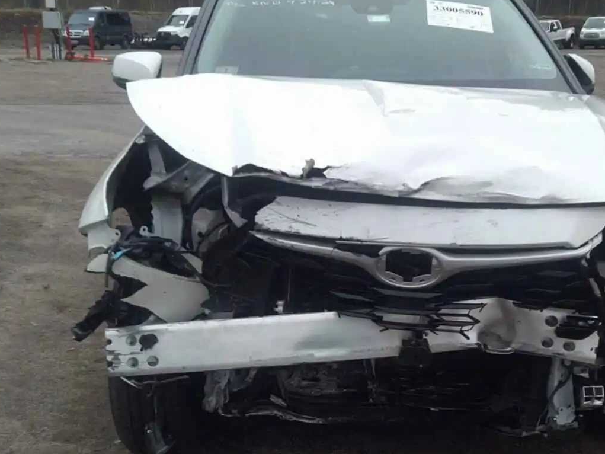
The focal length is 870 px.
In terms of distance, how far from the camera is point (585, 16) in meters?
55.1

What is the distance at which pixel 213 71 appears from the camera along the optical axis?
4034mm

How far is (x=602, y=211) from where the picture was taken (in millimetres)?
2567

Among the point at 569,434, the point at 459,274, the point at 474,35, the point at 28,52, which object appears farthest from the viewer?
the point at 28,52

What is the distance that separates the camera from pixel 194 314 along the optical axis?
2819 mm

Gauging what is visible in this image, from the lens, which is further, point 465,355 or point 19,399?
point 19,399

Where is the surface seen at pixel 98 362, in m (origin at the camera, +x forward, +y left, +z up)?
(4.22, 0.97, -0.65)

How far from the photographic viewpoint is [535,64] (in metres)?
4.21

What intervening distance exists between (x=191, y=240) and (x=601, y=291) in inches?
52.5

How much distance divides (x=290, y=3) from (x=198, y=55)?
2.13ft

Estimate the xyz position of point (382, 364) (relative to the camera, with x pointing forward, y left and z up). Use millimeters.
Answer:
(2764, -257, -442)

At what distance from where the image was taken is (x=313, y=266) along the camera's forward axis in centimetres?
271

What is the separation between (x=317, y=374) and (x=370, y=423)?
0.57m

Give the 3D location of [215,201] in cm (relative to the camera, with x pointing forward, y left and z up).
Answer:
(290, 28, 8)

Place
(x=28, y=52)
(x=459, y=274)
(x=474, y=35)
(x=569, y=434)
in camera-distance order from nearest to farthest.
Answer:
(x=459, y=274) → (x=569, y=434) → (x=474, y=35) → (x=28, y=52)

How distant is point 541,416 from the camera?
111 inches

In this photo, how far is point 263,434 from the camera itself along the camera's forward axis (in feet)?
11.3

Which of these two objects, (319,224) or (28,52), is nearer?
(319,224)

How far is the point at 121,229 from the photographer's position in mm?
3100

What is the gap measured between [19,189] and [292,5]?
174 inches

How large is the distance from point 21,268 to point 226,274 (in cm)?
329

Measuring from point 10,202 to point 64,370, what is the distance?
12.3ft

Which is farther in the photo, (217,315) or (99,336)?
(99,336)
